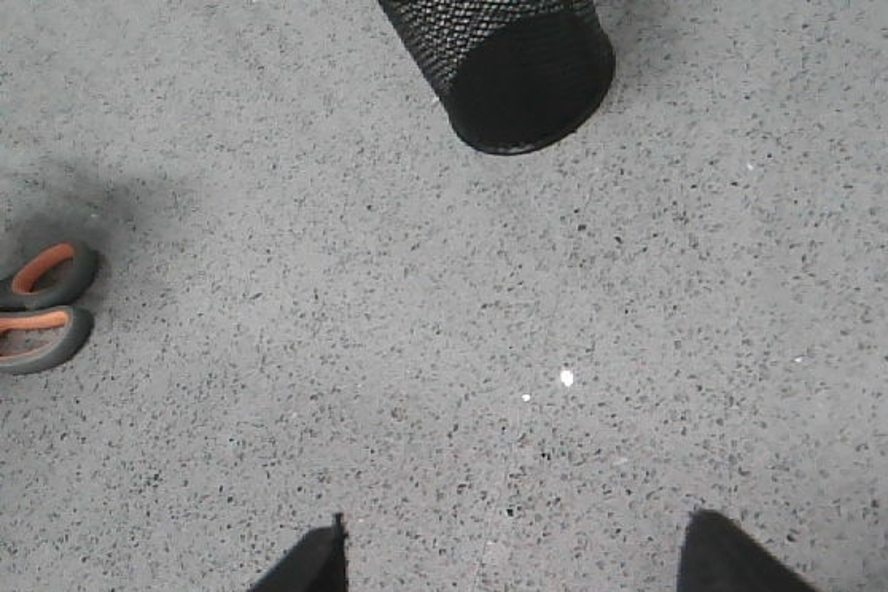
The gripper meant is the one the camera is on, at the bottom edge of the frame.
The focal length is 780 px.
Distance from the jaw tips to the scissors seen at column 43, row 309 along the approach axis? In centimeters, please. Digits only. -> 30.7
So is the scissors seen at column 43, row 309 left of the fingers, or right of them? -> left
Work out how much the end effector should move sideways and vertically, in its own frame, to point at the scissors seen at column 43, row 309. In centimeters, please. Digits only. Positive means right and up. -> -24.7, -4.8
